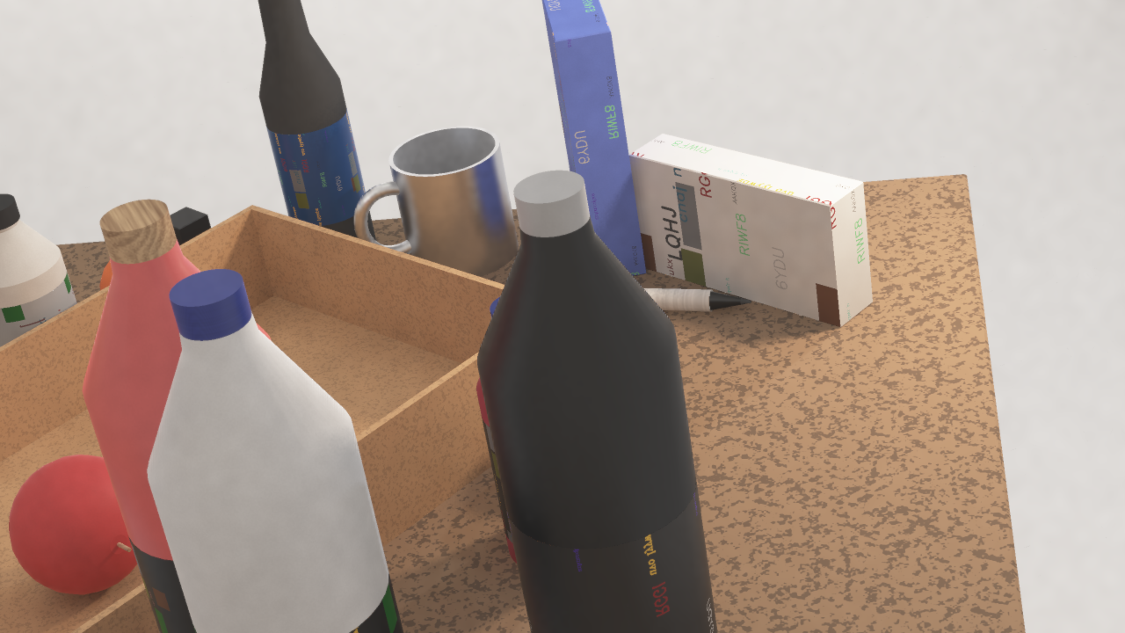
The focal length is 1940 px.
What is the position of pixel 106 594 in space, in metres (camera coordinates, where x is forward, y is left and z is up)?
(1.133, 0.267, -0.163)

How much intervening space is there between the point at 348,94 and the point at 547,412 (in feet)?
9.223

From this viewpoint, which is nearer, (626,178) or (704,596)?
(704,596)

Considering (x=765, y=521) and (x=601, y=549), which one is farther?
(x=765, y=521)

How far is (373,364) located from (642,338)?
1.714ft

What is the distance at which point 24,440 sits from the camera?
1289 millimetres

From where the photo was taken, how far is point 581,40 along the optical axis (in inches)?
50.48

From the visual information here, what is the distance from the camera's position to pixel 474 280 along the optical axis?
49.05 inches

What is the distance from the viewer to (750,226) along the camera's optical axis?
1.286 m

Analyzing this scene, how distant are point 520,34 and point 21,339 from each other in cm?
250.0

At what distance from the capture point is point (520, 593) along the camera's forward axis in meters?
1.080

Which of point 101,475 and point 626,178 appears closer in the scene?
point 101,475

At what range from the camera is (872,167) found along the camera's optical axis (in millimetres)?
2996

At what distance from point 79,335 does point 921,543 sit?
584mm

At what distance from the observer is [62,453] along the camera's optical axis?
127.7 cm

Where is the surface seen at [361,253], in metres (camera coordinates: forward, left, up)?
(1.319, 0.137, 0.043)

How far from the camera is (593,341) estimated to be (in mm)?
809
